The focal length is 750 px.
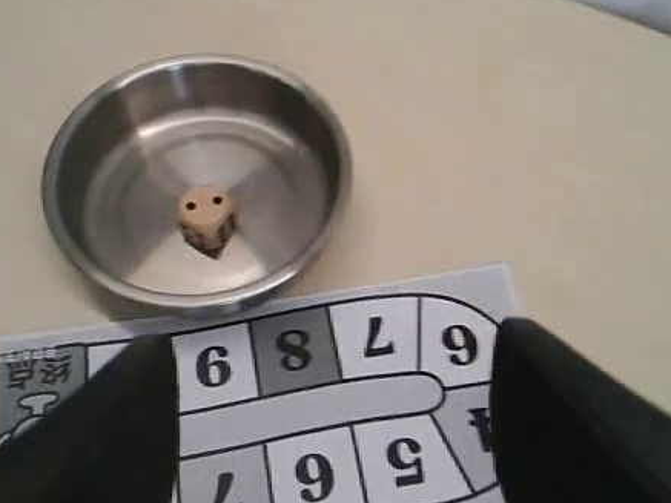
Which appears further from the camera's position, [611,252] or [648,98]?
[648,98]

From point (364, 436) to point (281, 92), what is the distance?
0.214 meters

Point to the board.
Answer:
(323, 470)

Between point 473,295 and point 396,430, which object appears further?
point 473,295

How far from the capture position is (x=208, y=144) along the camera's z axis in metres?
0.491

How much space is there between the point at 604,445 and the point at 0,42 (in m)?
0.558

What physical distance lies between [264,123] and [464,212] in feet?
0.465

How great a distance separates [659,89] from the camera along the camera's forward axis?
534 millimetres

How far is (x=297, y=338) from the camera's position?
1.417ft

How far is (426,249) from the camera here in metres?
0.463

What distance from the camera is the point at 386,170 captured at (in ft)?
1.613

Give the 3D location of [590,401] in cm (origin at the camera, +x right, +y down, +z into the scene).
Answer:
(2.9, 1.7, 9.1)

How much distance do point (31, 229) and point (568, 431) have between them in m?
0.429

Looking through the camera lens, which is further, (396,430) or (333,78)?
(333,78)

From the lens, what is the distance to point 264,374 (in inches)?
16.56

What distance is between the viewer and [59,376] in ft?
1.367

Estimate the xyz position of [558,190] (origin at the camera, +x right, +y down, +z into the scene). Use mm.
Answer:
(141, -39, 488)

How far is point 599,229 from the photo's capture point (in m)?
0.474
